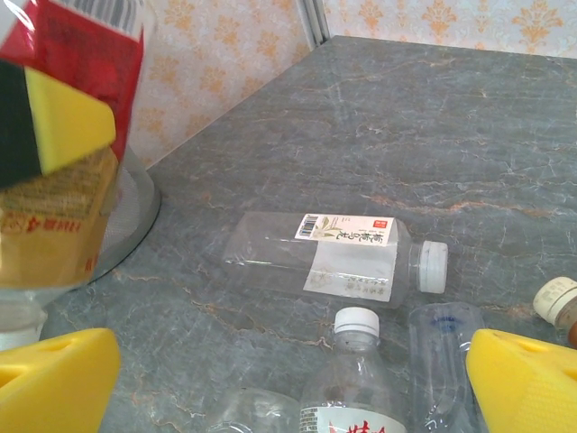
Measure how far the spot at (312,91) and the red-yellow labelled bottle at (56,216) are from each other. I'd say 0.502 m.
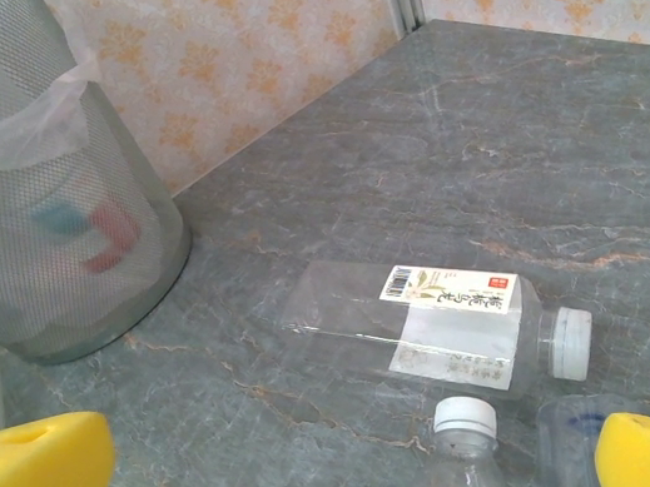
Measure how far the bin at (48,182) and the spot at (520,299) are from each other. I'd say 0.341 m.
